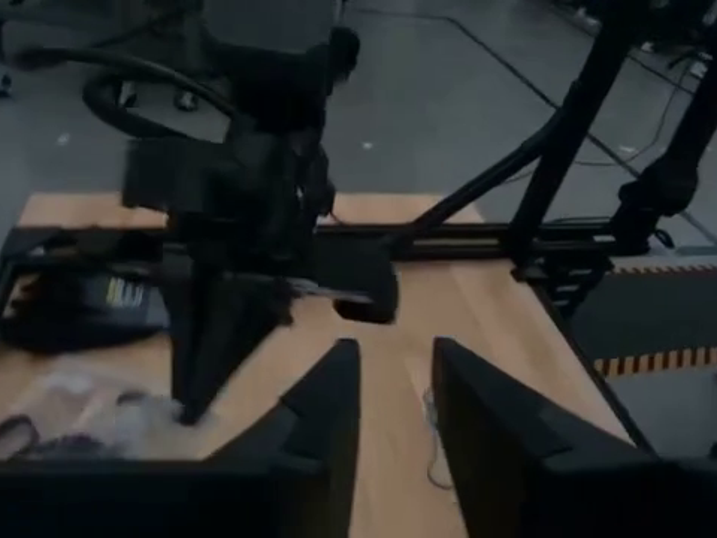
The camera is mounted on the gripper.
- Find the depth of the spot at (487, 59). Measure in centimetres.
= 400.9
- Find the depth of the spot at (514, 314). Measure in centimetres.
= 70.7
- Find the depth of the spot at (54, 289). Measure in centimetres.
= 57.6
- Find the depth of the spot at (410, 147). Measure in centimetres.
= 262.8
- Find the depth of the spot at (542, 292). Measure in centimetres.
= 75.6
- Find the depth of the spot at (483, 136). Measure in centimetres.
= 286.2
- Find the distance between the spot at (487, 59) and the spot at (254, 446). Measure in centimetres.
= 445.9
